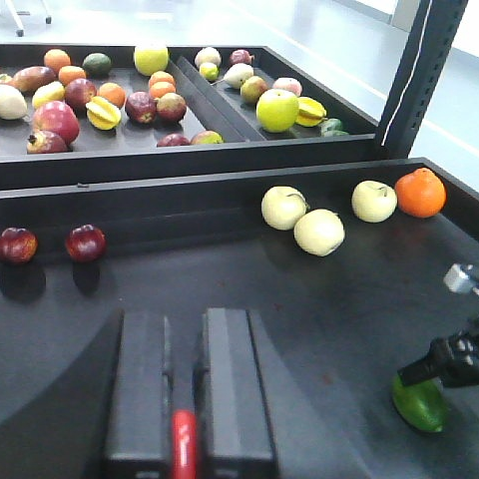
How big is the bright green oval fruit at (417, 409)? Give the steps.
Physical size: about 5.2 cm
Edges: (414, 426), (422, 382)
Size in the image = sqrt((422 - 414)^2 + (426 - 382)^2) = 45 px
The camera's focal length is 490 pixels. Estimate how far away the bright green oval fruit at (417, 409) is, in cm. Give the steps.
Depth = focal length * physical size / size in the image = 490 * 5.2 / 45 = 56.6 cm
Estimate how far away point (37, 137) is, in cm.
96.9
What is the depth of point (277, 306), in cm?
75.0
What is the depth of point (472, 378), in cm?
52.6
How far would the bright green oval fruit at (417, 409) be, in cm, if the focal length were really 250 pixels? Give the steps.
Depth = focal length * physical size / size in the image = 250 * 5.2 / 45 = 28.9 cm
